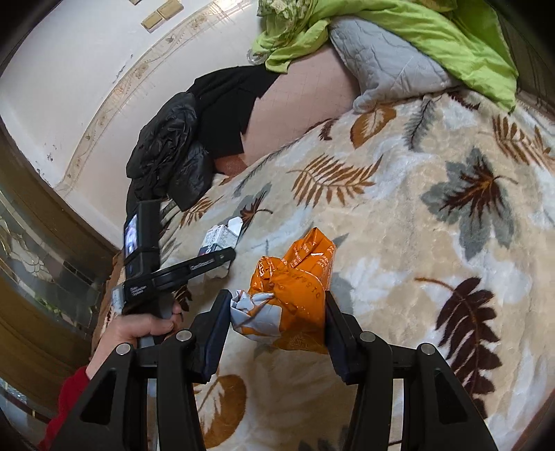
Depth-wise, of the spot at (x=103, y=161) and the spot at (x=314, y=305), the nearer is the spot at (x=314, y=305).
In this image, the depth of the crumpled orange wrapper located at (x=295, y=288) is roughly 0.100 metres.
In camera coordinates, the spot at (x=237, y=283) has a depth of 0.279 metres.
